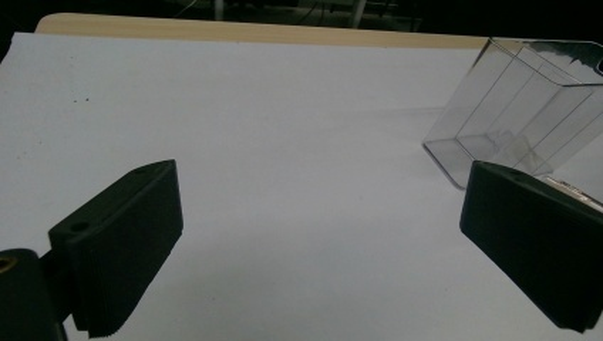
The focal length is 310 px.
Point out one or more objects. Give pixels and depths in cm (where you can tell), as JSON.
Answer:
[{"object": "clear box", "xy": [519, 112]}, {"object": "bare white table", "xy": [285, 142], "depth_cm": 25.2}]

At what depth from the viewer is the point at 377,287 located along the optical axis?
183 millimetres

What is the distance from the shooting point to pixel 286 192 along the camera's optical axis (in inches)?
8.57

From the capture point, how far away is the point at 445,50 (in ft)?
1.483

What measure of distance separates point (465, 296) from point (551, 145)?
14.5cm

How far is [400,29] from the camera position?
2178mm

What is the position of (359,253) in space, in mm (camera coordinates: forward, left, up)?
(196, -36, -53)

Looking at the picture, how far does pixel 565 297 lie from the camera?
0.224ft

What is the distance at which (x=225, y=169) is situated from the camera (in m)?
0.221

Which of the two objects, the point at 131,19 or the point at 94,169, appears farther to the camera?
the point at 131,19

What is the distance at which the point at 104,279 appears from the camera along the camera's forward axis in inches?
2.41

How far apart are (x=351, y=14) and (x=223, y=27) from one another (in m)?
1.531

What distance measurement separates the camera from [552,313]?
71 millimetres

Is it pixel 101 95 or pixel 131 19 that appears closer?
pixel 101 95

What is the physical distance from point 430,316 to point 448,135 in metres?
0.147

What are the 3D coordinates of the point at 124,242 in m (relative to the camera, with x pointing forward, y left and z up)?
(0.067, 0.039, -0.016)

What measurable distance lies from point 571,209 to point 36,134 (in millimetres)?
282

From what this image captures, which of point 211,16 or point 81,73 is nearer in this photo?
point 81,73
